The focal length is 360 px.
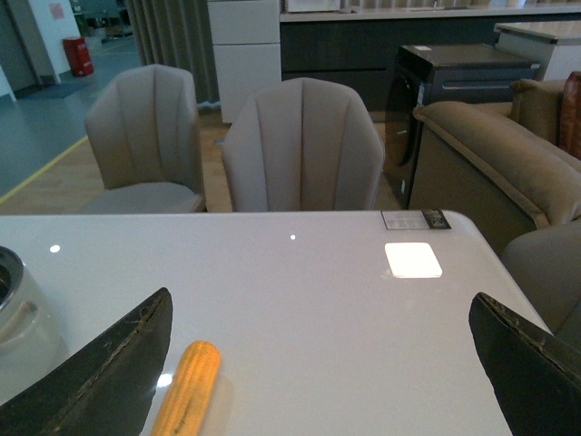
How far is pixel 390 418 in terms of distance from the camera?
429mm

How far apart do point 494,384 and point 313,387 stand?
0.403m

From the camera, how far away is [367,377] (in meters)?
0.474

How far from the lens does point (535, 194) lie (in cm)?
101.4

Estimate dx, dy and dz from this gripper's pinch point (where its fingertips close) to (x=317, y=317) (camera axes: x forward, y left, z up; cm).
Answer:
(46.2, -3.3, -12.5)

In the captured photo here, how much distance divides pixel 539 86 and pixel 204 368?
164.9cm

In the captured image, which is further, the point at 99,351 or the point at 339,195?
the point at 339,195

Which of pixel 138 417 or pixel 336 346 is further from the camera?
pixel 336 346

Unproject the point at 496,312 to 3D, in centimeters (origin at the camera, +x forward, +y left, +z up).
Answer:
(9.0, -5.1, -2.2)

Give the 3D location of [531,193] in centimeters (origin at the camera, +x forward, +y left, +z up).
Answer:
(102.9, -69.1, 8.2)

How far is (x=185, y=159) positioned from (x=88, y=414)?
4.596ft

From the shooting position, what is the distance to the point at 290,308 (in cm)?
57.7

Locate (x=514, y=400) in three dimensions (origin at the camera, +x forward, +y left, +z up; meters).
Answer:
(0.083, -0.052, -0.041)

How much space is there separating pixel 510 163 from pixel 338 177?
0.550m

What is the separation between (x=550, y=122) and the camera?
141.9 cm

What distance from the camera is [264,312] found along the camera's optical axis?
0.568 m

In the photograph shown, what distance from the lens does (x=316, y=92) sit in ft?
3.418

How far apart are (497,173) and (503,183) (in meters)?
0.062

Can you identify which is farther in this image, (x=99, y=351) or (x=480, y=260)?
(x=480, y=260)

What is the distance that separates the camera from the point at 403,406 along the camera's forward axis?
441mm

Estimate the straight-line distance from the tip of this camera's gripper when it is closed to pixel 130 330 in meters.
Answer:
0.048

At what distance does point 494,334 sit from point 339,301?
514 mm

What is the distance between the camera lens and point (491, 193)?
1.225 metres

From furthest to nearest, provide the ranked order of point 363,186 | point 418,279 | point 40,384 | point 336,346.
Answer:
point 363,186 → point 418,279 → point 336,346 → point 40,384

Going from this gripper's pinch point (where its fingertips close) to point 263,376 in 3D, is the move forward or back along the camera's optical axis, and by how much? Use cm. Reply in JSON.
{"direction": "forward", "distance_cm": 36.3}

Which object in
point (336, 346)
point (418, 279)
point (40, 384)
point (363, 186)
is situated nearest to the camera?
point (40, 384)

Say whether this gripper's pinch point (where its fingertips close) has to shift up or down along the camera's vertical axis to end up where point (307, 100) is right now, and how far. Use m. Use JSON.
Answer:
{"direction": "up", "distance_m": 0.377}
